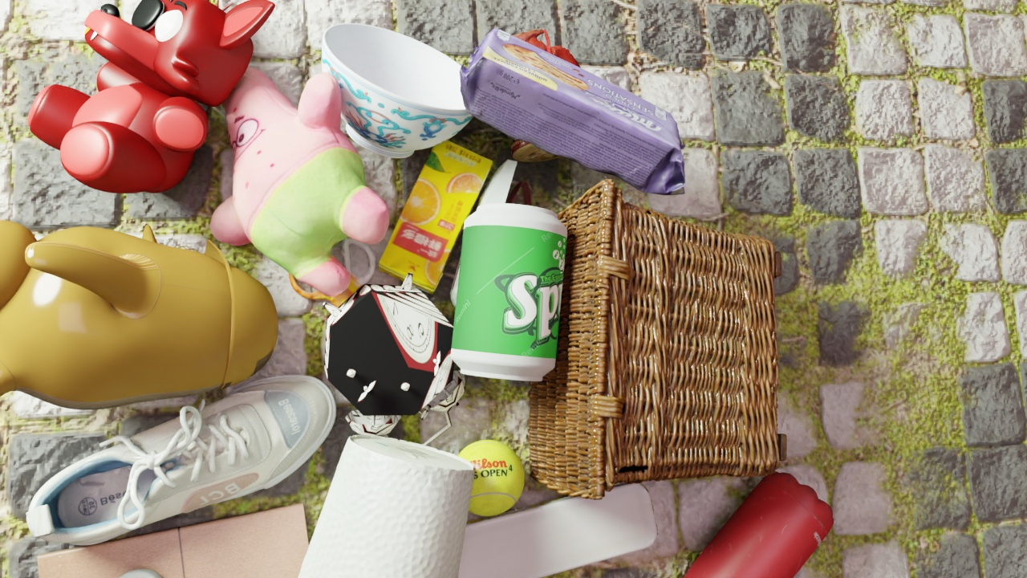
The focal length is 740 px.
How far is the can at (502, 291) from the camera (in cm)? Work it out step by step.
Edge pixels: (519, 203), (501, 379)
Real size: about 14.8 cm
Apparent size = sqrt((519 - 501)^2 + (379 - 203)^2) = 177 px
Distance = focal length * real size / apparent size = 740 * 14.8 / 177 = 61.9 cm
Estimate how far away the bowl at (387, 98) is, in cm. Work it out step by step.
Edge pixels: (321, 68), (460, 68)
Real size: about 12.3 cm
Apparent size = 460 - 321 = 139 px
Distance = focal length * real size / apparent size = 740 * 12.3 / 139 = 65.5 cm
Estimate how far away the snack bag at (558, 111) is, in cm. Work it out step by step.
Edge pixels: (470, 57), (684, 176)
Real size: about 20.5 cm
Apparent size = sqrt((684 - 470)^2 + (176 - 57)^2) = 245 px
Distance = focal length * real size / apparent size = 740 * 20.5 / 245 = 61.9 cm
